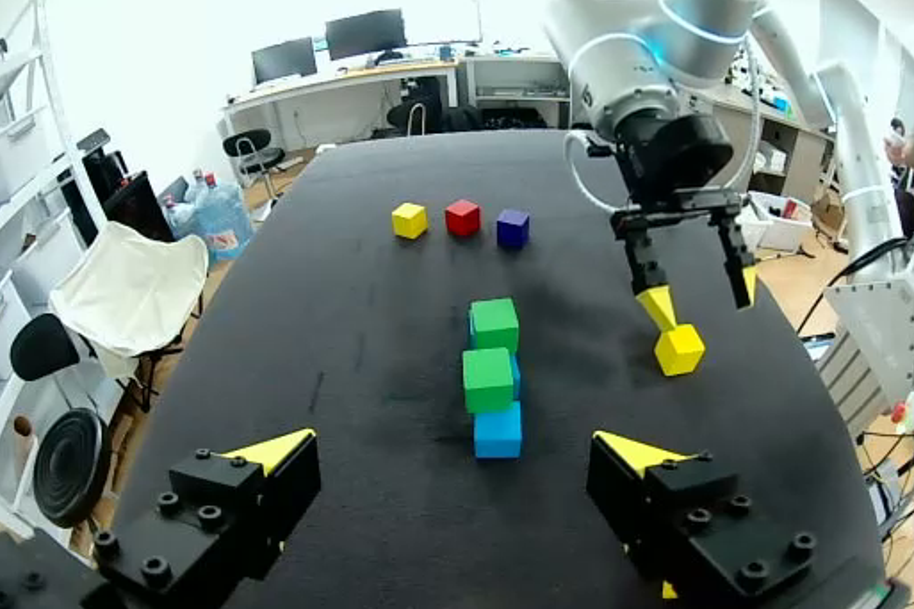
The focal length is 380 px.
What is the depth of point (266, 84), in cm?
257.6
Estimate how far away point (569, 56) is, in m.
0.319
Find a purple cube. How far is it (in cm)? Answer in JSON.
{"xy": [512, 221], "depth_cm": 41.1}
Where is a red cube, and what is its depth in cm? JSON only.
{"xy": [464, 216], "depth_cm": 43.1}
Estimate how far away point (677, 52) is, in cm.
26.3
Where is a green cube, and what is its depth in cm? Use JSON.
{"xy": [489, 373], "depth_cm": 23.2}
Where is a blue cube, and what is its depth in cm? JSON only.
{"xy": [499, 426], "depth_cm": 23.3}
